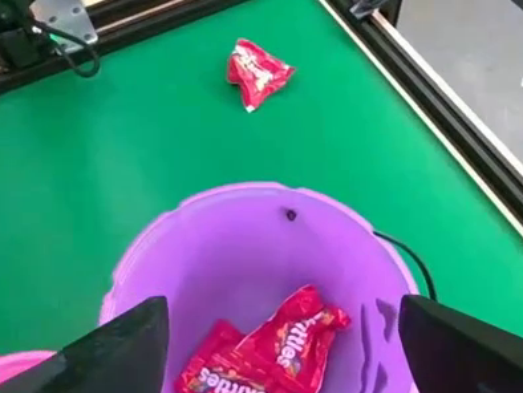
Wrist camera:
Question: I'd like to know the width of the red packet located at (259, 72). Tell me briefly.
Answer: I'd say 0.057 meters.

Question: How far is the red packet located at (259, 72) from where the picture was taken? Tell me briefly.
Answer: 0.466 meters, roughly.

